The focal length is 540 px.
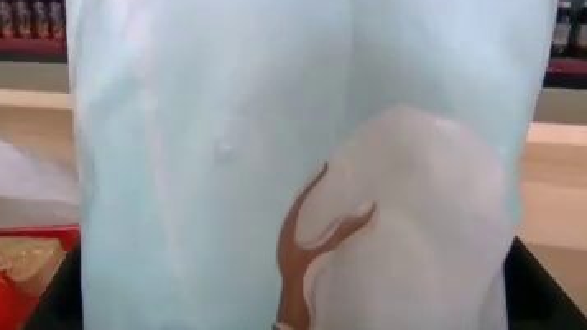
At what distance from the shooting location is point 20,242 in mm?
370

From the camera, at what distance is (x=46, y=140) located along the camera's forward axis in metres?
0.669

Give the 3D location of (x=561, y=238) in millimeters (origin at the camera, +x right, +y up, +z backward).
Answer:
(288, -81, -609)

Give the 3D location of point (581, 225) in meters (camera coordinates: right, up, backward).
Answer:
(0.303, -0.065, -0.598)

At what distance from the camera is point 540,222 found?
60.3 cm

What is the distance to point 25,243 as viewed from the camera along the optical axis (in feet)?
1.216

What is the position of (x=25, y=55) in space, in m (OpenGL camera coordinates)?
(-0.955, 0.394, -1.866)

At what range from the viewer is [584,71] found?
167.9cm

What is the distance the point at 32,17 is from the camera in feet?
5.987

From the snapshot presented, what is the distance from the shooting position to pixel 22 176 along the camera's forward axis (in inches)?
14.93

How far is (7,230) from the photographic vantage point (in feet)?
1.247

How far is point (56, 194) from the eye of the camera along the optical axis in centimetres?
38.8
